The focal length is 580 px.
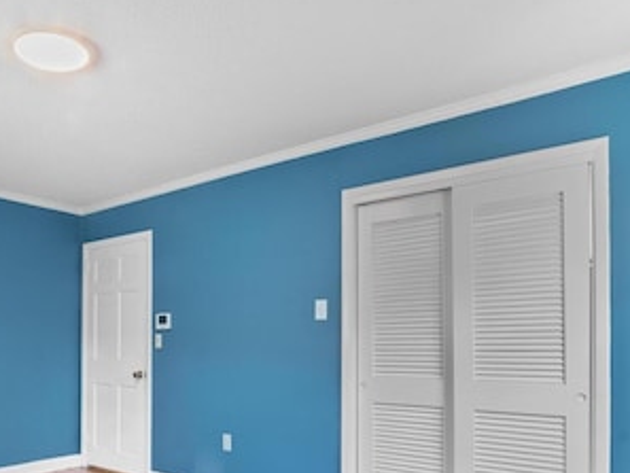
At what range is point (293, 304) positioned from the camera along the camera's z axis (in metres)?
3.90

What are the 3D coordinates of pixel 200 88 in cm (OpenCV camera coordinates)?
(-60, -74, 300)

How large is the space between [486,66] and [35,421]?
425cm

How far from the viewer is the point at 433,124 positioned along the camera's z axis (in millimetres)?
3537

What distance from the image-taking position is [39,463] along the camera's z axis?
14.8ft

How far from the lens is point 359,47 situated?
2.72m

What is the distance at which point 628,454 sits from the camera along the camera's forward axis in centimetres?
277

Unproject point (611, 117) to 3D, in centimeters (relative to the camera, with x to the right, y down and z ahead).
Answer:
(131, -51, 304)

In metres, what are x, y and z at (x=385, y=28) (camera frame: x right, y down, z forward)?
(0.25, -0.83, 2.58)

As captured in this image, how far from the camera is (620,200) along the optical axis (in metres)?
2.95

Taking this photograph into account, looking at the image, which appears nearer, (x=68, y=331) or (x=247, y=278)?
(x=247, y=278)

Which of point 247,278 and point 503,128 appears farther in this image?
point 247,278

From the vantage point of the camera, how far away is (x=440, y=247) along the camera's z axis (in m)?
3.45

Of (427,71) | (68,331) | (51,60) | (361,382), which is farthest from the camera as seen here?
(68,331)

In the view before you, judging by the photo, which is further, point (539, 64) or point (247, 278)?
point (247, 278)

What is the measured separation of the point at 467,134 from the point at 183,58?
1603mm

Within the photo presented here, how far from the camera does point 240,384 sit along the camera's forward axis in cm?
405

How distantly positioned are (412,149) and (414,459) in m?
1.78

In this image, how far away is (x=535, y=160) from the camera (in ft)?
10.4

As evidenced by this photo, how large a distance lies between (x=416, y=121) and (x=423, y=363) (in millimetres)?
1376

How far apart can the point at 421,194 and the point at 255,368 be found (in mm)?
1596

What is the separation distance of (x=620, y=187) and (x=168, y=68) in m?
2.13

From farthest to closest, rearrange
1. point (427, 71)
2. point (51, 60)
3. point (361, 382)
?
1. point (361, 382)
2. point (427, 71)
3. point (51, 60)
